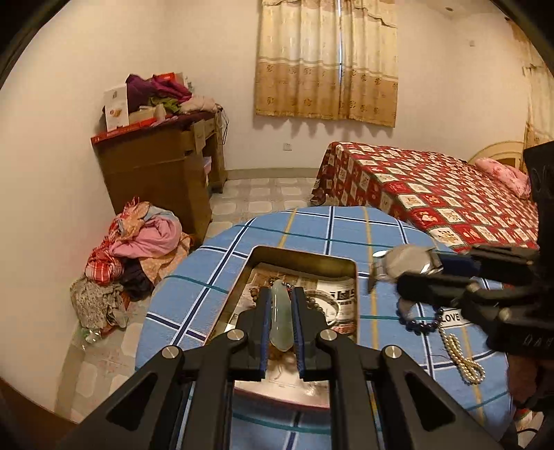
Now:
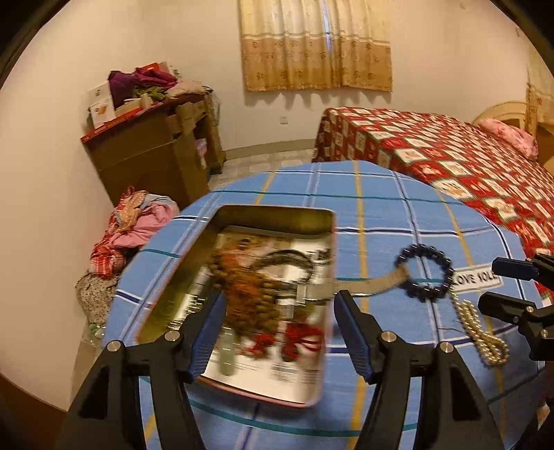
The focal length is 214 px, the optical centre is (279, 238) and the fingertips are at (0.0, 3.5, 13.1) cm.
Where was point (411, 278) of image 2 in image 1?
[410, 316]
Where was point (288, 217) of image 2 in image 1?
[315, 262]
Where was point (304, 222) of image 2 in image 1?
[327, 267]
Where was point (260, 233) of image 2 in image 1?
[288, 272]
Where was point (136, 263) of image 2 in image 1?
[165, 288]
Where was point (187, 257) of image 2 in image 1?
[233, 293]
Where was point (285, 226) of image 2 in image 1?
[311, 269]
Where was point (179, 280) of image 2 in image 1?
[224, 312]
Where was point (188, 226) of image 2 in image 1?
[221, 259]
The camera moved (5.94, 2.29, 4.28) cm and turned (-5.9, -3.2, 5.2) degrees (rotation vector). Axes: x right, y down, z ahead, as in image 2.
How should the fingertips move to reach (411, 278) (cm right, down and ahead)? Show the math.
Match in image 1: (410, 316)
Lens distortion: too large to triangulate
Estimated depth ≈ 20.3 cm
Right of the camera ≈ 14.8 cm
Down from the camera ≈ 4.5 cm
Offset = (right, down, depth) - fingertips = (14.8, 4.5, 20.3) - (0.0, 3.5, 13.1) = (14.8, 1.0, 7.2) cm
Between the fingers? no
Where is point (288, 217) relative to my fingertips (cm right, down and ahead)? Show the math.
Match in image 1: (315, 262)
Lens distortion: small
Corrected for the turn = (315, 262) rotated by (5.9, 3.2, -5.2) degrees = (328, 236)
Parallax in x = 328 - 288 = 40 px
Pixels from centre = 328 - 279 = 49 px
Depth = (focal length * move right - pixels from centre * move ahead) / parallax = (214 * 5.94 - 49 * 4.28) / 40 = (1271.16 - 209.72) / 40 = 1061.44 / 40 = 26.5 cm
Right of the camera = (x - centre x) * depth / focal length = (288 - 279) * 26.5 / 214 = 1.1 cm
Down from the camera = (y - centre y) * depth / focal length = (217 - 238) * 26.5 / 214 = -2.6 cm
Offset = (right, down, depth) - fingertips = (1.1, -2.6, 26.5) - (0.0, 3.5, 13.1) = (1.1, -6.1, 13.4) cm
Between the fingers? no
